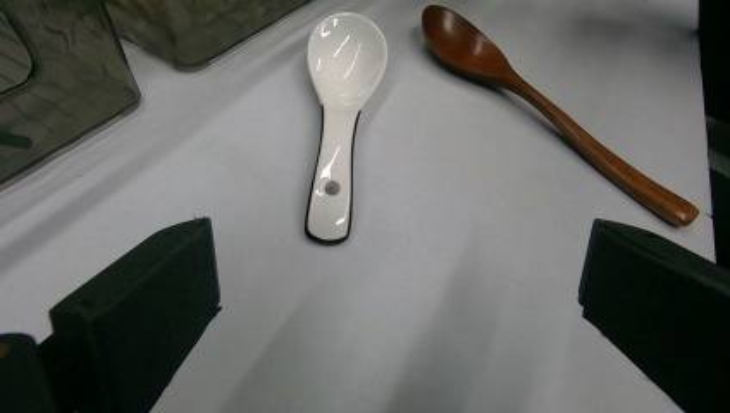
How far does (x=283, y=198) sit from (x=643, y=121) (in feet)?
0.711

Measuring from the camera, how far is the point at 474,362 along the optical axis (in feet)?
0.406

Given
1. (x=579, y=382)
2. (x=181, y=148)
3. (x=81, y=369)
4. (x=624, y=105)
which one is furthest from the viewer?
(x=624, y=105)

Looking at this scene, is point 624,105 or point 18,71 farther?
point 624,105

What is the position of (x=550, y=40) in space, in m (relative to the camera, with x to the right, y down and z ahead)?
(0.134, -0.121, 0.269)

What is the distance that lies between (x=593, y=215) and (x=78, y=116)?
0.226 metres

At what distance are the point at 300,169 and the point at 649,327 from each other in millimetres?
131

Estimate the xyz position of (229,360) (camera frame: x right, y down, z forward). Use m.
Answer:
(-0.041, 0.047, 0.114)

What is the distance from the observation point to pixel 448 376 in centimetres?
12.0

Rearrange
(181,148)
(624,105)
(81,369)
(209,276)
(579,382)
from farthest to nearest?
(624,105), (181,148), (579,382), (209,276), (81,369)

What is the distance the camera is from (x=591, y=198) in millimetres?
177

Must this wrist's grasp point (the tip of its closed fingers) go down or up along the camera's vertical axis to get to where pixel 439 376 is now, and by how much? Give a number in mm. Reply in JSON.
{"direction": "down", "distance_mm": 47}

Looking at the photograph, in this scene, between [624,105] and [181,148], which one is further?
[624,105]

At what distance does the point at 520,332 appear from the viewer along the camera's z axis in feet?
0.433

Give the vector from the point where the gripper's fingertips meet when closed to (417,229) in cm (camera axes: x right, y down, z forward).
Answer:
(1.2, 0.2, 4.0)

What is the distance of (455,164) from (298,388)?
0.119 metres

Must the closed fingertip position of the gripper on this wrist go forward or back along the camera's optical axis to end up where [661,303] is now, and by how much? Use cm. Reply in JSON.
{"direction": "back", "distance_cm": 4.8}

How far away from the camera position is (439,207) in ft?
0.531

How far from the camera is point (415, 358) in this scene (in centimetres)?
12.2

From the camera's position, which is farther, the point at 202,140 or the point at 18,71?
the point at 202,140

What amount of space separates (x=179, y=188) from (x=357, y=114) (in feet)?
0.272

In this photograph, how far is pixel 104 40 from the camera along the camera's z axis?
14.5cm

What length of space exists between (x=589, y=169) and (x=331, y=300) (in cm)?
14.9

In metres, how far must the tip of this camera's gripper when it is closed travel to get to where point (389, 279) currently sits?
0.031

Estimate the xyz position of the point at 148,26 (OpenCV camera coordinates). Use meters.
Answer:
(-0.106, -0.088, 0.182)

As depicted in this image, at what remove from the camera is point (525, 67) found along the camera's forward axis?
0.242 m

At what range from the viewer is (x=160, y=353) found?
0.210ft
